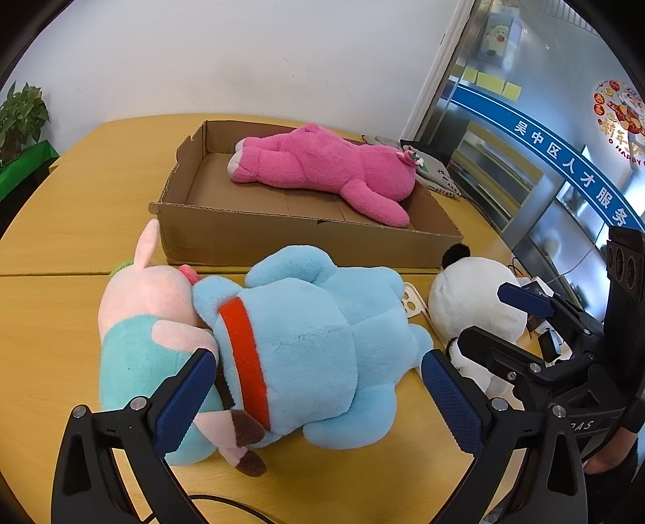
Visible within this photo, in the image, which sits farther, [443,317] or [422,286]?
[422,286]

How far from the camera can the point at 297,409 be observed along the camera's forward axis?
152 millimetres

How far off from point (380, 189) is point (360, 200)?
0.058 metres

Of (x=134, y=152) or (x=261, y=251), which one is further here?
(x=134, y=152)

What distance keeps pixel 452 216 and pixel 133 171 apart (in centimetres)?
83.9

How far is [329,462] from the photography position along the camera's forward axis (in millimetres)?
184

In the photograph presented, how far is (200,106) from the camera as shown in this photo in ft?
2.291

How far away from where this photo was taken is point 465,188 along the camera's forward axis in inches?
34.31

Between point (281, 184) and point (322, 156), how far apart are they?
0.288ft

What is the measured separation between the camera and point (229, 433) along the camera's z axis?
0.120 m

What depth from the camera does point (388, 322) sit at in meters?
0.200

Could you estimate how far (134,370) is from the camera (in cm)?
10.9

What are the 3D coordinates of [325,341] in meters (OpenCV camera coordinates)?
(0.005, 0.044, 0.166)

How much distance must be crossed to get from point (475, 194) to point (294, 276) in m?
0.962

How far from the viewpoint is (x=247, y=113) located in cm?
78.3

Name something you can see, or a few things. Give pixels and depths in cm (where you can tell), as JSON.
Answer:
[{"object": "pink plush toy", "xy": [323, 169], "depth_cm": 40.6}, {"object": "shallow cardboard box", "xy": [298, 238], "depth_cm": 28.4}, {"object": "pink-and-teal plush toy", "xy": [145, 335], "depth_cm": 12.9}, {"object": "blue plush toy", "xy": [311, 347], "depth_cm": 16.0}, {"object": "pale wooden worktop", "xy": [73, 210]}]

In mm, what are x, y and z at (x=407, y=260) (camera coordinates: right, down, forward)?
(144, -28, 383)

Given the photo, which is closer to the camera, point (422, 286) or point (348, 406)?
point (348, 406)
